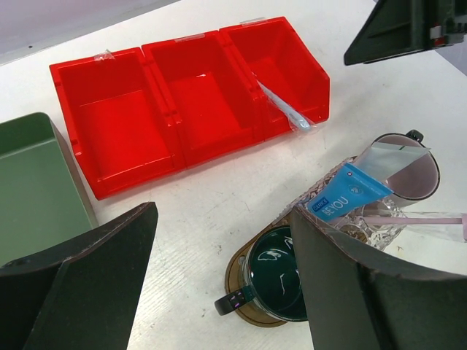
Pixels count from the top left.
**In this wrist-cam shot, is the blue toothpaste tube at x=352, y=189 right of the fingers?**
Yes.

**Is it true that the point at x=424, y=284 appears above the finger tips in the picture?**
No.

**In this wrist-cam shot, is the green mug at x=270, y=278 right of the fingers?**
Yes.

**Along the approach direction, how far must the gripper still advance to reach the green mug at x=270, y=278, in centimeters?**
Approximately 4 centimeters.

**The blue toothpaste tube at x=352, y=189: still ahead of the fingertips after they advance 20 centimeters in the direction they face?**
No.

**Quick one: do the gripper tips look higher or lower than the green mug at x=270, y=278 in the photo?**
Higher.

